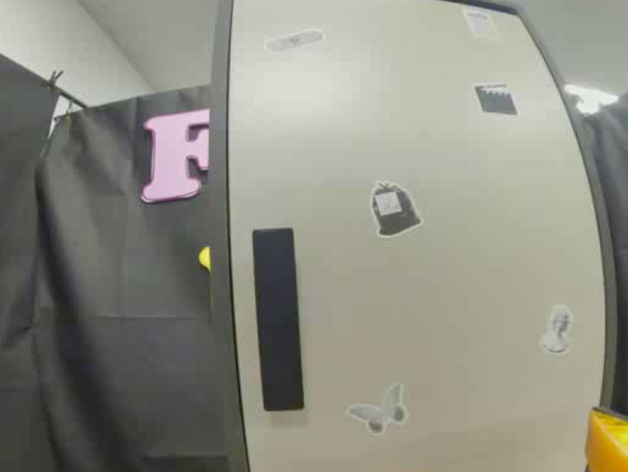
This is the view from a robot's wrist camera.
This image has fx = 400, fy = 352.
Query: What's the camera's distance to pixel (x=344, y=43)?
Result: approx. 37.2 cm
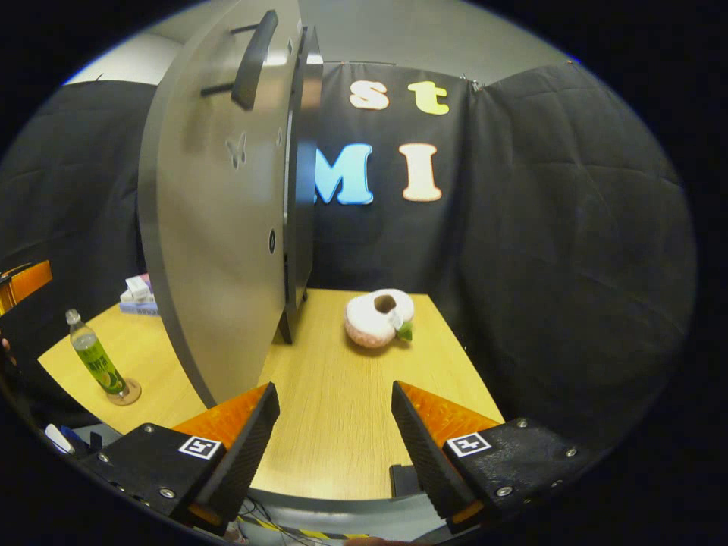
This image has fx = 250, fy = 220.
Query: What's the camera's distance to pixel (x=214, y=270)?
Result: approx. 17.4 cm
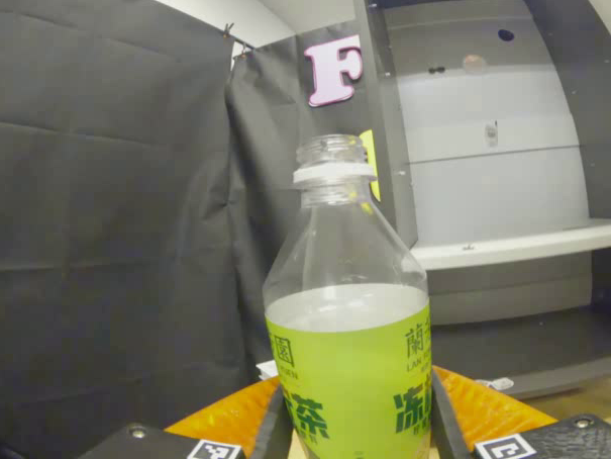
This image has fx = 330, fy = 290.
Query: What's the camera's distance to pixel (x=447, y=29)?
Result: approx. 40.1 cm
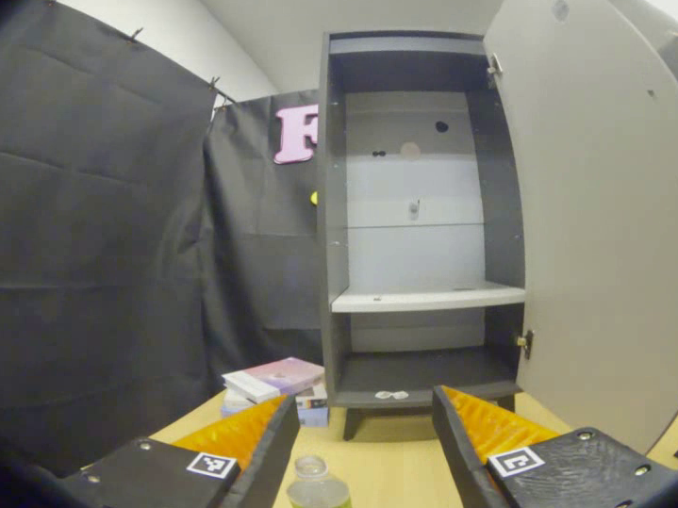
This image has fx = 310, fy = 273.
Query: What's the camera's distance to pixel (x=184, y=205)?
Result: approx. 112.7 cm
